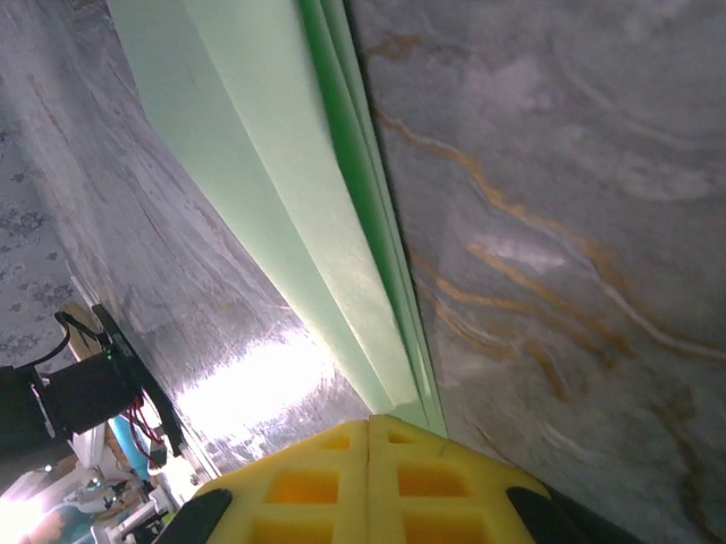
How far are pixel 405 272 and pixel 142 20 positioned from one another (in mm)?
100

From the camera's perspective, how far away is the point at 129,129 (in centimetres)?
15.7

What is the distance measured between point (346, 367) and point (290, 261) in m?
0.03

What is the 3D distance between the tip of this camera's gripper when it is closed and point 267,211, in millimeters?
54

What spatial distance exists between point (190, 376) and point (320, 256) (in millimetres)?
187

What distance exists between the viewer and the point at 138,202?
0.18m

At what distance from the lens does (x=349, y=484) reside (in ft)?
0.21

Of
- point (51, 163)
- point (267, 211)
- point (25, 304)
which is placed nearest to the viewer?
point (267, 211)

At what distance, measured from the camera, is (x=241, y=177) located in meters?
0.10

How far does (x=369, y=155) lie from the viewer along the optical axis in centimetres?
6.6

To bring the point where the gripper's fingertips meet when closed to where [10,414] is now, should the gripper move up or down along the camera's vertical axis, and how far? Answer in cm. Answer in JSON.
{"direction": "down", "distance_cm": 7.7}

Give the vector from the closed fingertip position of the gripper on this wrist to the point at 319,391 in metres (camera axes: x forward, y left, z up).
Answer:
(0.020, 0.013, 0.005)

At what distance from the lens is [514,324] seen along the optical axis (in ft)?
0.19

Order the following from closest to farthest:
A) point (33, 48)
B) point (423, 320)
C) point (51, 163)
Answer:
point (423, 320)
point (33, 48)
point (51, 163)

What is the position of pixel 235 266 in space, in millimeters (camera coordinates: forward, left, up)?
(126, 37, 2)

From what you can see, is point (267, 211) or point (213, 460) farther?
point (213, 460)

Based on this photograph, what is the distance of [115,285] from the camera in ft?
1.10

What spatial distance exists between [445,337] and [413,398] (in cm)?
1.7

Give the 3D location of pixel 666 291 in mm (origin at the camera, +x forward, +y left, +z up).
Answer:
(42, -29, -2)

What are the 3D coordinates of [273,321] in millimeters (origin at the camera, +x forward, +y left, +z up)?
(119, 24, -13)

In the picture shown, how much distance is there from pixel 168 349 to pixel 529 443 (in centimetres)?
24.3

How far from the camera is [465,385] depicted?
69 millimetres

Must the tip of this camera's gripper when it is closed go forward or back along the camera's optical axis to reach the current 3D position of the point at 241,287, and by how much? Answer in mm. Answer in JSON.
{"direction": "forward", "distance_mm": 35}

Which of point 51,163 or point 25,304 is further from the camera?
point 25,304

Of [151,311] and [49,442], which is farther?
[49,442]

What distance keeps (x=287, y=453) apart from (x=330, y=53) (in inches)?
2.52

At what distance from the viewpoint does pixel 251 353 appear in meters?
0.14
